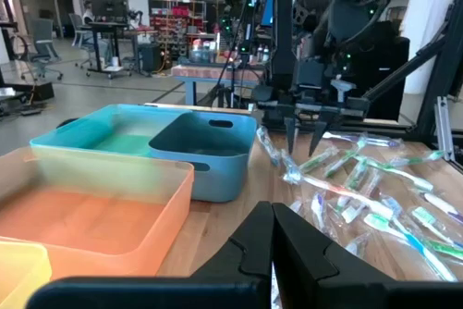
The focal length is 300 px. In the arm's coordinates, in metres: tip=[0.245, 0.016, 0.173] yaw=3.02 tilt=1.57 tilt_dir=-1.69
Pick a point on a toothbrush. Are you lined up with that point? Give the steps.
Toothbrush: pixel (451, 212)
Spot straight below the gripper: below the image
Offset right in the image ≈ 0.296 m
Offset up in the image ≈ 0.287 m
Image right, in the arm's axes = (cos(yaw), sin(yaw)) = (cos(3.02), sin(3.02)) = (-0.993, 0.121)
Image up, in the arm's axes = (-sin(yaw), cos(yaw)) = (-0.121, -0.993)
Move = offset right × image right + offset up × image up = 0.296 × (-0.993, 0.121) + 0.287 × (-0.121, -0.993) = (-0.329, -0.249) m
Target = tip + move = (0.245, 0.016) + (-0.329, -0.249) = (-0.084, -0.233) m
Length of the move = √((-0.329)² + (-0.249)²) = 0.413 m
Lined up (within 0.02 m)? 0.413 ≥ 0.02, so no
